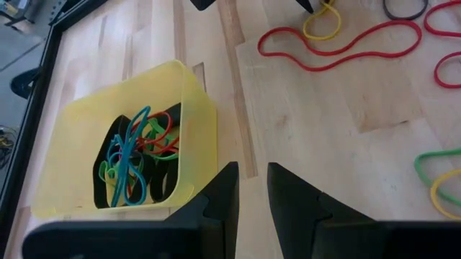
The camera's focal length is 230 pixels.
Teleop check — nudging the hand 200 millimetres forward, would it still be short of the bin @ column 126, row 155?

No

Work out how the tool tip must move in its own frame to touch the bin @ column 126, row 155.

Left 114 millimetres / down 43 millimetres / forward 107 millimetres

